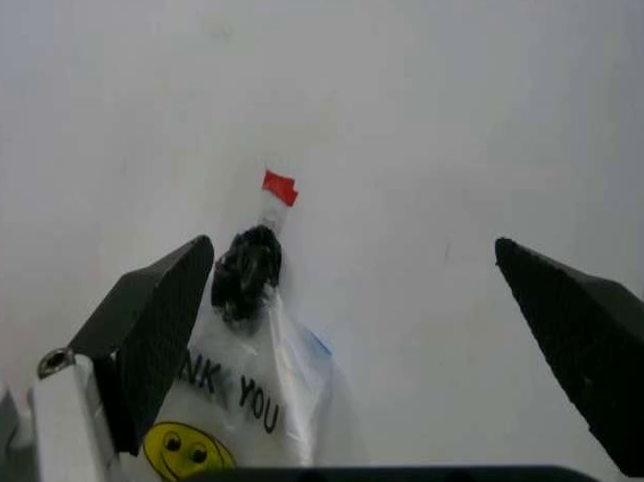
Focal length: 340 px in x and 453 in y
Camera-to-spot at pixel (11, 322) range? Reply in plain English. I'd estimate 56.2 cm.
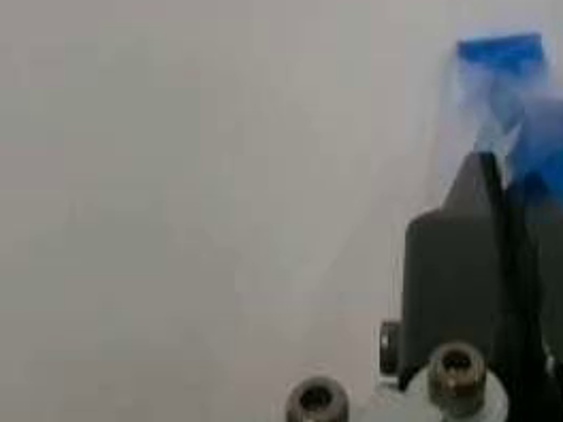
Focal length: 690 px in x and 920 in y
Camera-to-spot at pixel (30, 371) range? Reply in plain English. I'd estimate 41.0 cm.
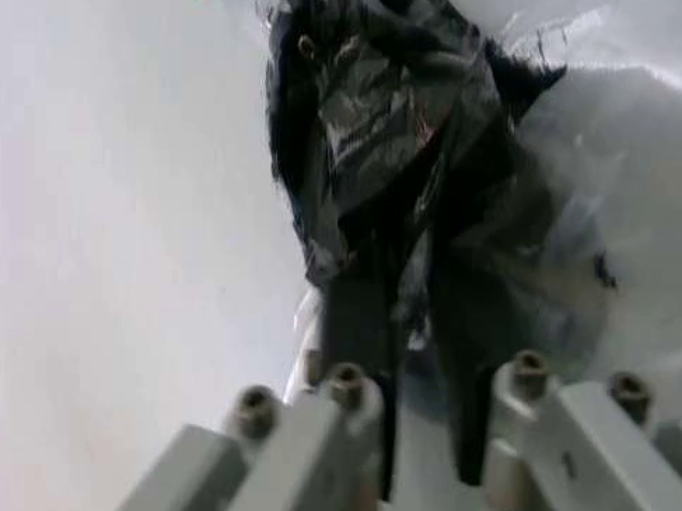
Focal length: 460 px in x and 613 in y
Camera-to-spot at pixel (399, 34) range? Reply in plain English. I'd estimate 11.7 cm.
